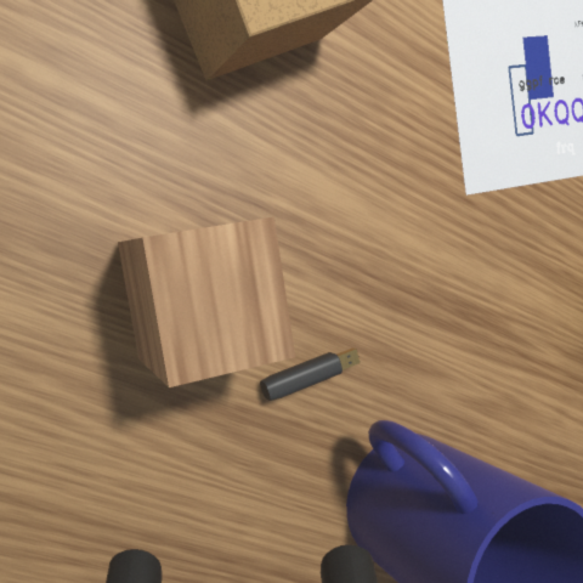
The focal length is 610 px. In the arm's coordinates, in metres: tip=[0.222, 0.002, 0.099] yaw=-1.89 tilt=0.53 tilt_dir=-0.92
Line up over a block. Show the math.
Block: pixel (208, 300)
Going straight down, the gripper lands at: (128, 401)
Offset right in the image ≈ 0.022 m
Offset up in the image ≈ 0.052 m
Image right, in the arm's axes = (cos(yaw), sin(yaw)) = (cos(-1.89), sin(-1.89)) = (-0.314, -0.949)
Image up, in the arm's axes = (-sin(yaw), cos(yaw)) = (0.949, -0.314)
Move = offset right · image right + offset up · image up = 0.022 · (-0.314, -0.949) + 0.052 · (0.949, -0.314) = (0.042, -0.037) m
Goal = tip + move = (0.222, 0.002) + (0.042, -0.037) = (0.264, -0.035) m
Distance to move = √(0.042² + (-0.037)²) = 0.056 m
Lined up to begin with (within 0.02 m)? 0.056 ≥ 0.02, so no
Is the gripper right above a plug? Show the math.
Plug: pixel (307, 373)
Going straight down, the gripper lands at: (128, 401)
Offset right in the image ≈ 0.089 m
Offset up in the image ≈ 0.009 m
Image right, in the arm's axes = (cos(yaw), sin(yaw)) = (cos(-1.89), sin(-1.89)) = (-0.314, -0.949)
Image up, in the arm's axes = (-sin(yaw), cos(yaw)) = (0.949, -0.314)
Move = offset right · image right + offset up · image up = 0.089 · (-0.314, -0.949) + 0.009 · (0.949, -0.314) = (-0.019, -0.087) m
Goal = tip + move = (0.222, 0.002) + (-0.019, -0.087) = (0.203, -0.085) m
Distance to move = √((-0.019)² + (-0.087)²) = 0.089 m
Lined up (within 0.02 m)? 0.089 ≥ 0.02, so no
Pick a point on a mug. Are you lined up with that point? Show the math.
Mug: pixel (462, 527)
Going straight down, the gripper lands at: (128, 401)
Offset right in the image ≈ 0.126 m
Offset up in the image ≈ -0.046 m
Image right, in the arm's axes = (cos(yaw), sin(yaw)) = (cos(-1.89), sin(-1.89)) = (-0.314, -0.949)
Image up, in the arm's axes = (-sin(yaw), cos(yaw)) = (0.949, -0.314)
Move = offset right · image right + offset up · image up = 0.126 · (-0.314, -0.949) + (-0.046) · (0.949, -0.314) = (-0.083, -0.105) m
Goal = tip + move = (0.222, 0.002) + (-0.083, -0.105) = (0.139, -0.103) m
Distance to move = √((-0.083)² + (-0.105)²) = 0.134 m
Lined up (within 0.02 m)? 0.134 ≥ 0.02, so no
